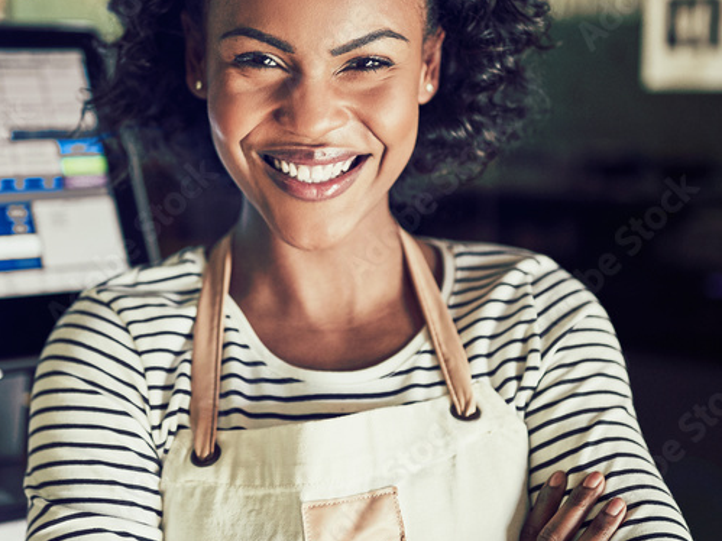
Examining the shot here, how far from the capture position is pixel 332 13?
0.97 meters

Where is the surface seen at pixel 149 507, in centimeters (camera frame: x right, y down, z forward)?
(-19, 21, 95)

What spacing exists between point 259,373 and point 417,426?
155 mm

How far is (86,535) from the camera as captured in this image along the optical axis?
2.97 ft

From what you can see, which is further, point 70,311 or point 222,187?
point 222,187

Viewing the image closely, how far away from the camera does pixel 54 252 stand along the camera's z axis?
4.49ft

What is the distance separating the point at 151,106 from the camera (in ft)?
4.03

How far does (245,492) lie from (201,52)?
44 centimetres

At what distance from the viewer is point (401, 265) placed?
1127 mm

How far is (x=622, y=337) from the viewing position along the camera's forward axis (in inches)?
147

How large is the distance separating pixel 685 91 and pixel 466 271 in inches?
117

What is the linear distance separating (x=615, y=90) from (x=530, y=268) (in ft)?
9.99

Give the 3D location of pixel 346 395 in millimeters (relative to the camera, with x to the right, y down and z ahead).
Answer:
(-14, 115, 1012)

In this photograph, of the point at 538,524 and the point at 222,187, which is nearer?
the point at 538,524

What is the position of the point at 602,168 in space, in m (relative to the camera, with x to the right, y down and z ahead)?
(0.88, -0.38, 4.09)

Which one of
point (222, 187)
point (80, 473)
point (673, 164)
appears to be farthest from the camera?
point (673, 164)

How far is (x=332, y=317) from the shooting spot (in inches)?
42.8

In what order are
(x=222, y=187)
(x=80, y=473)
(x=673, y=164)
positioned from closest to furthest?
(x=80, y=473) → (x=222, y=187) → (x=673, y=164)

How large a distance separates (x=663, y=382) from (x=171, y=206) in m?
1.78

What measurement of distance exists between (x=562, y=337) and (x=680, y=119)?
9.79 feet

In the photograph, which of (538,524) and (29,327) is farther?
(29,327)

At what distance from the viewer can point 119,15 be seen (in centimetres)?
119

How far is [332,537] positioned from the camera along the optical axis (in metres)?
0.94
